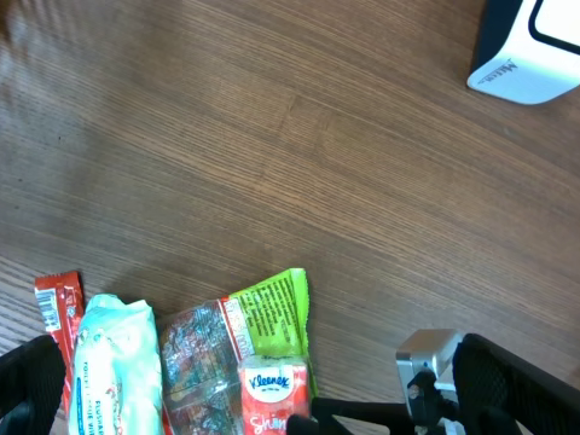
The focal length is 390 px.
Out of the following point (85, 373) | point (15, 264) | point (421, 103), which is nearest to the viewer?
point (85, 373)

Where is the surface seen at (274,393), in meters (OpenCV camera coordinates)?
(-0.011, 0.127, 0.282)

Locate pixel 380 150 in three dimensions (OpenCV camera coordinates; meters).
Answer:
(0.083, -0.062, 0.372)

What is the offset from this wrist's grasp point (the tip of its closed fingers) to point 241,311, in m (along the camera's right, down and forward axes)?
(-0.031, 0.041, 0.215)

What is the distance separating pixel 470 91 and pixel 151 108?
304mm

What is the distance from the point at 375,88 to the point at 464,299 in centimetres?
22.0

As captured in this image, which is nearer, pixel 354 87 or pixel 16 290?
pixel 16 290

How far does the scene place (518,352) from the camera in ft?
1.337

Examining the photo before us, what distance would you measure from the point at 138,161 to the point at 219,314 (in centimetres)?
14.2

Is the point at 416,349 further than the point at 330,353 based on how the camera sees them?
No

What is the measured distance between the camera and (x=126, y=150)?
0.315 meters

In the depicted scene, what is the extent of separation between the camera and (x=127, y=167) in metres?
0.315

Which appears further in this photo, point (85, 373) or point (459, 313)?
point (459, 313)

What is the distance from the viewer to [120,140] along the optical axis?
31.4 cm

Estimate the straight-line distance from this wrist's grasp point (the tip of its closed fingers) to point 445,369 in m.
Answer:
0.142

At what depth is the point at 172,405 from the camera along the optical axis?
296mm

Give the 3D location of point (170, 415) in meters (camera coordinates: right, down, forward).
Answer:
(-0.092, 0.153, 0.296)

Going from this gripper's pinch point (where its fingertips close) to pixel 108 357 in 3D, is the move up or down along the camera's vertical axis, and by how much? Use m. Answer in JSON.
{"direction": "down", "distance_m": 0.062}

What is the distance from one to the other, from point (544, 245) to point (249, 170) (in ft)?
1.022

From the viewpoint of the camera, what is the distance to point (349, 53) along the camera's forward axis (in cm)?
36.6

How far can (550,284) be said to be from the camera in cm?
41.8

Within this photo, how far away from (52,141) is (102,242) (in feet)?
0.294

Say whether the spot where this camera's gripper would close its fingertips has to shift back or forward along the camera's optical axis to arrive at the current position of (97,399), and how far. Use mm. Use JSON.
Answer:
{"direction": "forward", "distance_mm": 164}

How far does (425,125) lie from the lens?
38.4cm

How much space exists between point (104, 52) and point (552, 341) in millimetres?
507

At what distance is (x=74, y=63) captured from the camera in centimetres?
30.6

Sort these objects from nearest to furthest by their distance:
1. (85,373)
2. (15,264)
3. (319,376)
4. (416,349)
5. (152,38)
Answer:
(416,349) < (85,373) < (15,264) < (152,38) < (319,376)
